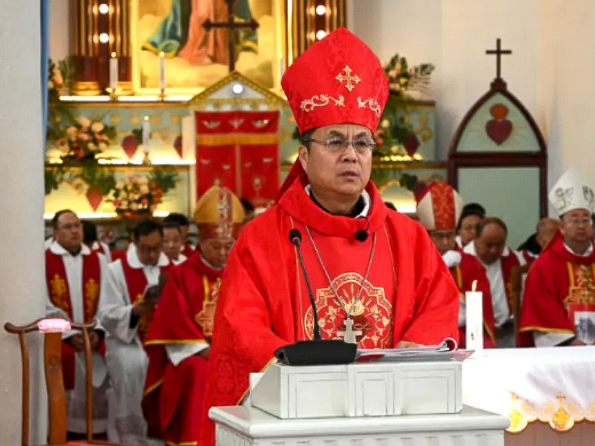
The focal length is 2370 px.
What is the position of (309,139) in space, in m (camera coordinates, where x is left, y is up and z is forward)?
(-0.03, 0.23, 6.49)

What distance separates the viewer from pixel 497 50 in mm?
21933

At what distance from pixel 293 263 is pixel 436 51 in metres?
17.8

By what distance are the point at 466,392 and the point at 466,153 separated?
13072mm

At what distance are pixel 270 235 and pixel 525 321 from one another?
632cm

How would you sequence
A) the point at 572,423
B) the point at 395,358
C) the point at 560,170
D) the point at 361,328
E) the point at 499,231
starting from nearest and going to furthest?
1. the point at 395,358
2. the point at 361,328
3. the point at 572,423
4. the point at 499,231
5. the point at 560,170

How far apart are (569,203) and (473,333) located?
4408mm

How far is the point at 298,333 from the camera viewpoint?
6466mm

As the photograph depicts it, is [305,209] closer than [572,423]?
Yes

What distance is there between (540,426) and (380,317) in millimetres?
2836

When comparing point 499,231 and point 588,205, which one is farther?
point 499,231

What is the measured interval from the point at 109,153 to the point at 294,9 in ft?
10.0

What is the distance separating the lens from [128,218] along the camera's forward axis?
68.6 ft

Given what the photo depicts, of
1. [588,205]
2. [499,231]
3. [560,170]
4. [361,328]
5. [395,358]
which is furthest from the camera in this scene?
[560,170]

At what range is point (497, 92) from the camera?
21307 millimetres

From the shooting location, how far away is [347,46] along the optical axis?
21.8 ft

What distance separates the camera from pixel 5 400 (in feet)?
33.9

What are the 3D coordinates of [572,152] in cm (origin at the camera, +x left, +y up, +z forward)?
(-237, 61, 2040)

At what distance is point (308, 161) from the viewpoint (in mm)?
6497

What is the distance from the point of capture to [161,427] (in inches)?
535

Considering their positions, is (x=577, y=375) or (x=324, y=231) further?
(x=577, y=375)

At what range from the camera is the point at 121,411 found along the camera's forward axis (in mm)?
14832

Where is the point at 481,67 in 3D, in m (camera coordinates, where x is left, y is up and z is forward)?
(-1.81, 1.53, 23.36)
